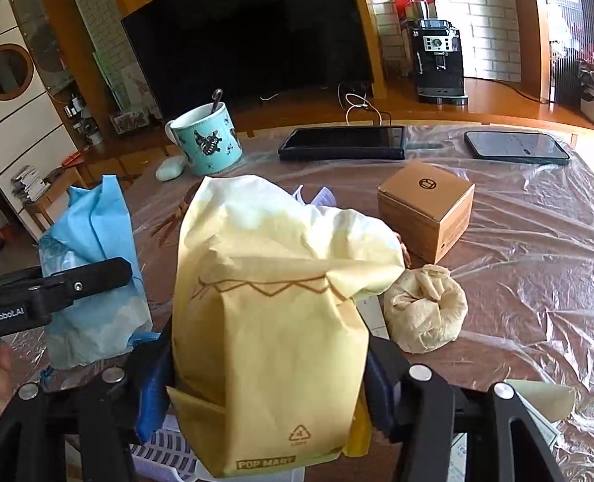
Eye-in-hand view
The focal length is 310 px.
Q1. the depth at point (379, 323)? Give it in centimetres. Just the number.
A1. 17.5

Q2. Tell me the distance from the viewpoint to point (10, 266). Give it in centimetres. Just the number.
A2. 201.9

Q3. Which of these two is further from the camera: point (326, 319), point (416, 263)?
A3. point (416, 263)

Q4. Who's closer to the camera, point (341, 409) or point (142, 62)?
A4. point (341, 409)

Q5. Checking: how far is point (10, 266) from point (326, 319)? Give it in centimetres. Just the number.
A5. 344.5

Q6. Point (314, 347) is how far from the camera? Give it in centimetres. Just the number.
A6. 7.2

